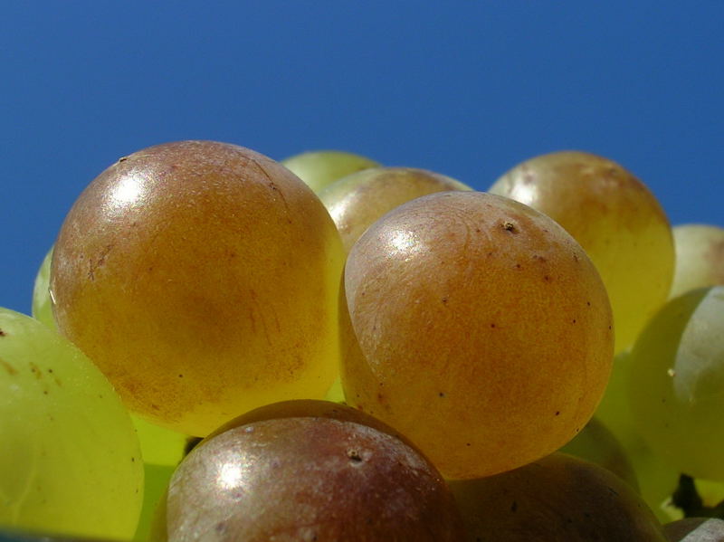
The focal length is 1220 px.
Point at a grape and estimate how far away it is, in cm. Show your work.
Location: (200, 282)
Edge pixels: (78, 198), (336, 375)
Apparent size = √((336 - 78)² + (375 - 198)²) = 313 px
Physical size ≈ 1.8 cm
Distance = focal length · physical size / apparent size = 1220 · 1.8 / 313 = 7.0 cm
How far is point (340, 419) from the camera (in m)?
0.064
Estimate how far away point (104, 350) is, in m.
0.069
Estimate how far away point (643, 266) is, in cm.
8.9
